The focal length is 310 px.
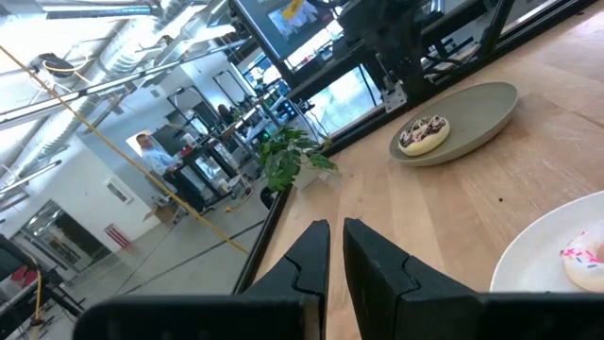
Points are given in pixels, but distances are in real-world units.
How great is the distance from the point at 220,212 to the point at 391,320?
3.89 m

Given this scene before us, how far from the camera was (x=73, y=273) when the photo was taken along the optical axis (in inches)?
162.86

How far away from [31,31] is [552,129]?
379.5cm

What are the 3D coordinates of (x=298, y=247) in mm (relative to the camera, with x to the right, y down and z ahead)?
(-1, 20, 80)

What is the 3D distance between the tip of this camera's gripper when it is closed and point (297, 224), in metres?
0.44

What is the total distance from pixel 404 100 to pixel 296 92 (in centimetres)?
55.2

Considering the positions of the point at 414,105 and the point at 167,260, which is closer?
the point at 414,105

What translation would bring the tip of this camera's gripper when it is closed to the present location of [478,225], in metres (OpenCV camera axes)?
(0.159, 0.032, 0.185)

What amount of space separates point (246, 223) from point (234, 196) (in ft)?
3.04

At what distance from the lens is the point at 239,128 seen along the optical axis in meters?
3.80

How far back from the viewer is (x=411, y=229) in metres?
0.35

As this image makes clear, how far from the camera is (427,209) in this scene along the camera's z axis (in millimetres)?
358

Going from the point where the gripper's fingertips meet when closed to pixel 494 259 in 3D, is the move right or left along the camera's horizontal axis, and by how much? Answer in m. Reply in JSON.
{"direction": "right", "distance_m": 0.150}

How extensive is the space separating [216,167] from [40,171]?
237.9cm

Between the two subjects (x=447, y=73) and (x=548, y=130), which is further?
(x=447, y=73)

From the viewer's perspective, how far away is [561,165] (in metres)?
0.29

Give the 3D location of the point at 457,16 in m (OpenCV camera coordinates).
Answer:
(0.445, -0.455, 0.880)

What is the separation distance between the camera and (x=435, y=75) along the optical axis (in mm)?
646

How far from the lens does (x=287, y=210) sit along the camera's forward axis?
0.63 metres

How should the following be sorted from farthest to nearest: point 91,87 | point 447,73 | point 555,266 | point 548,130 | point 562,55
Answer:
point 91,87 → point 447,73 → point 562,55 → point 548,130 → point 555,266

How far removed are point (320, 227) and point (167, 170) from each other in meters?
4.16

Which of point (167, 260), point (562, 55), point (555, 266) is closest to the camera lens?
point (555, 266)

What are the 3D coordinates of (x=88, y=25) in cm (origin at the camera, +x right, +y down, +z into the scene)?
(-224.8, -153.9, 314.4)

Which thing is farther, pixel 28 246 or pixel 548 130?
pixel 28 246

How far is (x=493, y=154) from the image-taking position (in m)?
0.36

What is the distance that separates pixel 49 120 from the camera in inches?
149.58

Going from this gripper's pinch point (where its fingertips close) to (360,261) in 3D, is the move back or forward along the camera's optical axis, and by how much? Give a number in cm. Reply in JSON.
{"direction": "back", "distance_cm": 2.9}
